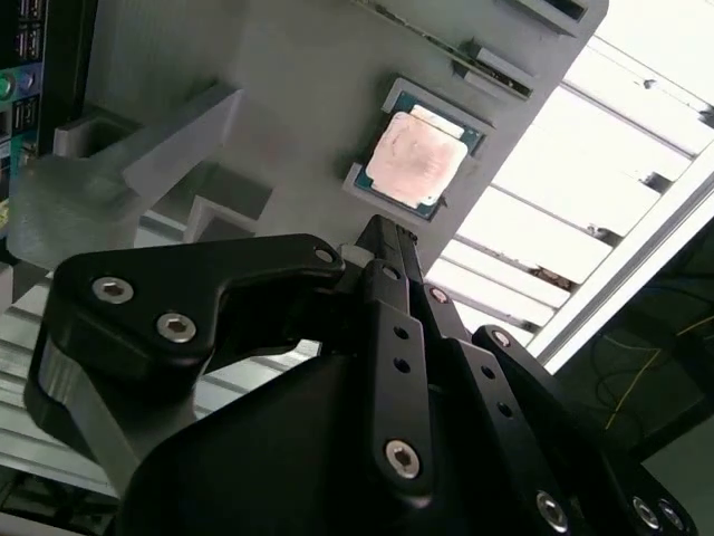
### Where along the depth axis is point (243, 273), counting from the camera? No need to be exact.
9 cm.

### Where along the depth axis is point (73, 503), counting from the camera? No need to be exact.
175 cm.

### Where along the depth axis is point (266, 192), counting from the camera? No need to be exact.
25 cm.

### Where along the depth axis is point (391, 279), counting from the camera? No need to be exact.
12 cm.

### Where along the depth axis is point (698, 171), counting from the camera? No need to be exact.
24 cm.

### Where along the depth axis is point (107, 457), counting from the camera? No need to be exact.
7 cm.

